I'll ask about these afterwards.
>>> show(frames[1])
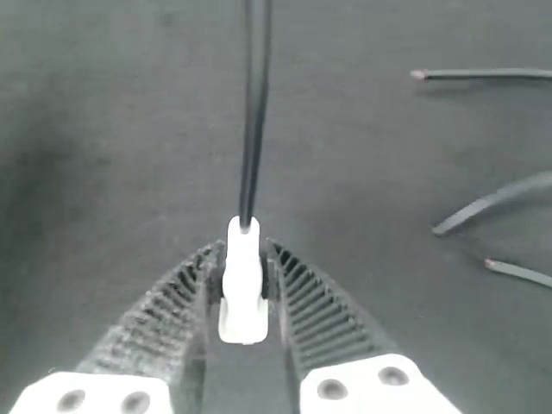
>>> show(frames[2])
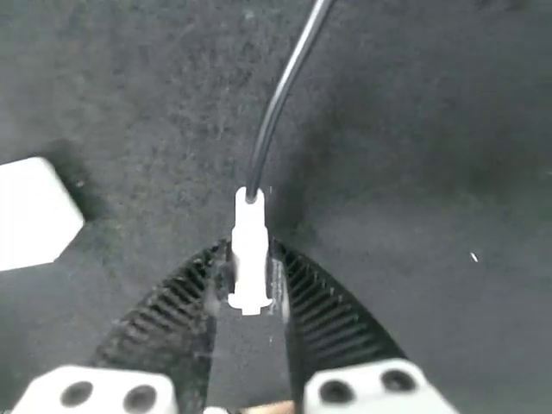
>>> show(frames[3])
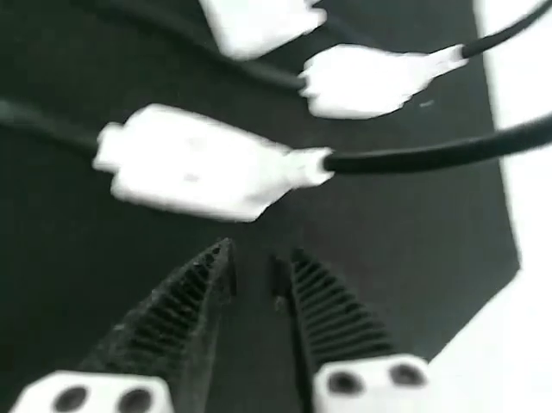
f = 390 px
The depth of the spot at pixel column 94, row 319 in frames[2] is 7 inches.
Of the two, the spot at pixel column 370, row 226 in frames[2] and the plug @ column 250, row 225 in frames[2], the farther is the spot at pixel column 370, row 226 in frames[2].
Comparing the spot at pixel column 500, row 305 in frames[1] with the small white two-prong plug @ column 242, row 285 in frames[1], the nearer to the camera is the small white two-prong plug @ column 242, row 285 in frames[1].
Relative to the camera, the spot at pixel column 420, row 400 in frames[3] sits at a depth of 3 inches.
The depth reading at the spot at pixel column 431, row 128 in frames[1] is 8 inches.
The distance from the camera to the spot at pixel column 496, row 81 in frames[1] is 8 inches.
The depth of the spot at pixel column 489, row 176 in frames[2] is 5 inches.
